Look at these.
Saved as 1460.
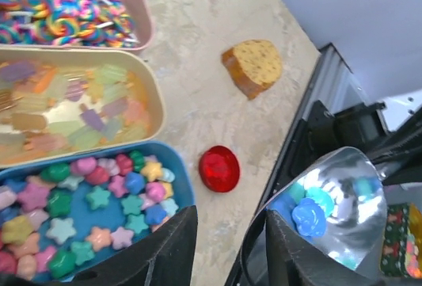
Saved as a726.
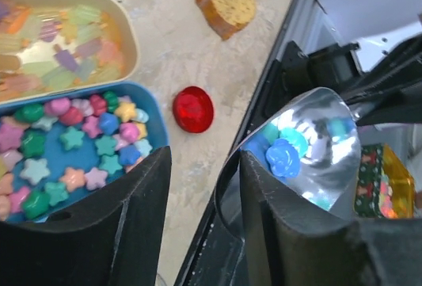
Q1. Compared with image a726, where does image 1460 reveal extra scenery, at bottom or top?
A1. top

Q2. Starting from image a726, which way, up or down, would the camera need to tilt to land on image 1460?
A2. up

